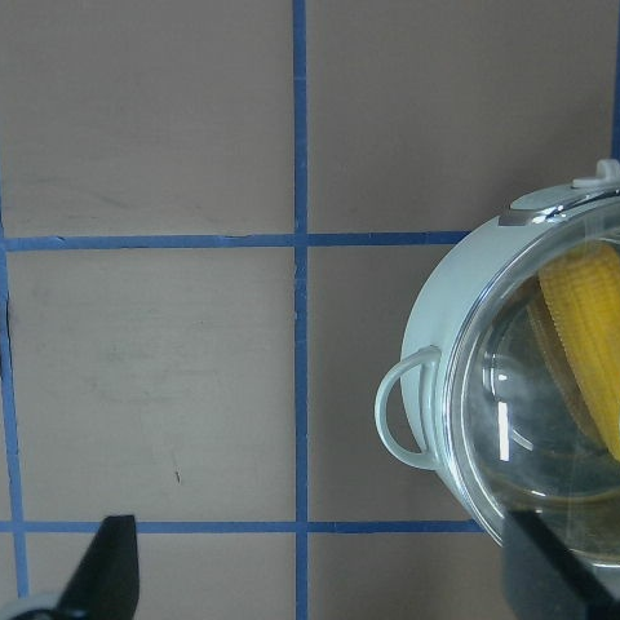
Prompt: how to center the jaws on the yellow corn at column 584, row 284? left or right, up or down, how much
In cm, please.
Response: The planar move that aligns the end effector with the yellow corn at column 584, row 284 is 18.4 cm to the right and 5.2 cm up.

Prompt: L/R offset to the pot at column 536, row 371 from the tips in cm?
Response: The TCP must translate sideways to align with the pot, by 18.2 cm to the right.

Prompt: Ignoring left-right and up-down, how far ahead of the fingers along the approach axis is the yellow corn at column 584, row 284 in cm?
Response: Along the tool axis, the yellow corn at column 584, row 284 sits beyond the tool tip by 21.7 cm.

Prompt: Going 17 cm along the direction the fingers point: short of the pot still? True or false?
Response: true

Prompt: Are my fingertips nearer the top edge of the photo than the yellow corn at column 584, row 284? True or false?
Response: False.

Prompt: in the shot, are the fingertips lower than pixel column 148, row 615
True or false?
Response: False.

